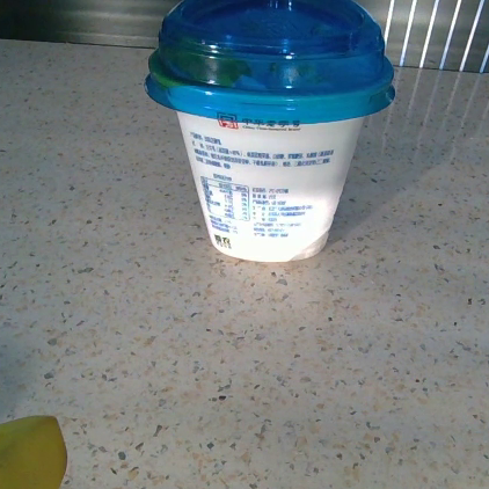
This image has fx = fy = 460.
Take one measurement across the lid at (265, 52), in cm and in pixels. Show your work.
Physical size ≈ 8.9 cm
Edge pixels: (154, 52), (382, 52)
Size in the image = 382 − 154 = 228 px
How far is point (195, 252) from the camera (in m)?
0.245
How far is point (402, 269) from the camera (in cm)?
24.1
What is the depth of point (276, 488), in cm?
16.4
